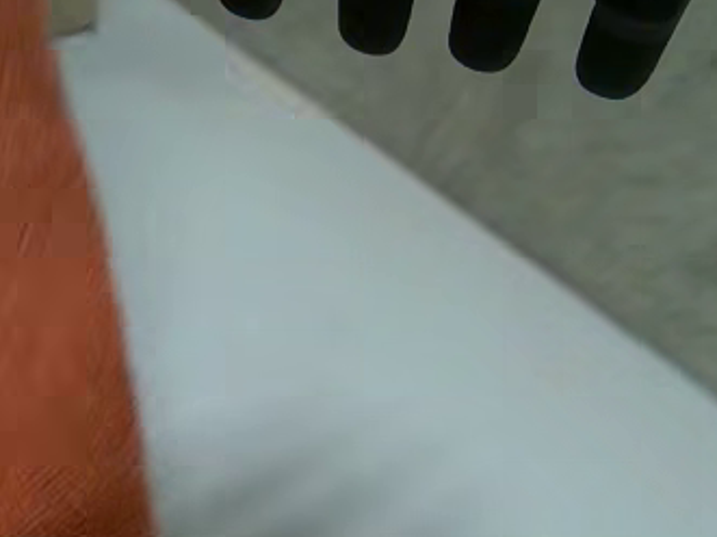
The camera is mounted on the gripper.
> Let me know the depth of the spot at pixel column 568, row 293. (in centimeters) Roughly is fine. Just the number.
62
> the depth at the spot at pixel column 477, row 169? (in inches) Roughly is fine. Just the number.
26
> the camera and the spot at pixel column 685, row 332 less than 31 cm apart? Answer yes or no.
No.
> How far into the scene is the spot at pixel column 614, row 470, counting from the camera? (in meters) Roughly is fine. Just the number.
0.43
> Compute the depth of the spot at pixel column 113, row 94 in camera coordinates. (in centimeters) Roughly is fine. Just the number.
52
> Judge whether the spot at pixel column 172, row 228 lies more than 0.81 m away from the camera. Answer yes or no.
No.
